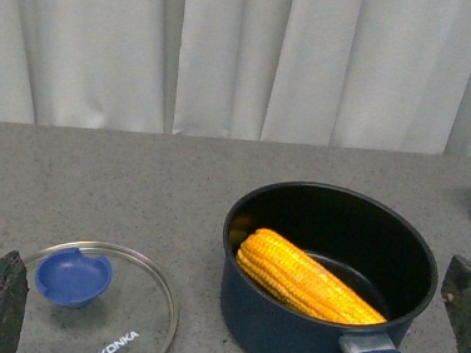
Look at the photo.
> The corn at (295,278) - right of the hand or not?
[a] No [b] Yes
[b]
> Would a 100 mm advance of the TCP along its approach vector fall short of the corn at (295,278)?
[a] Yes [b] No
[a]
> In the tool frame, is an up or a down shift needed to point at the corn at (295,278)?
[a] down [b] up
[a]
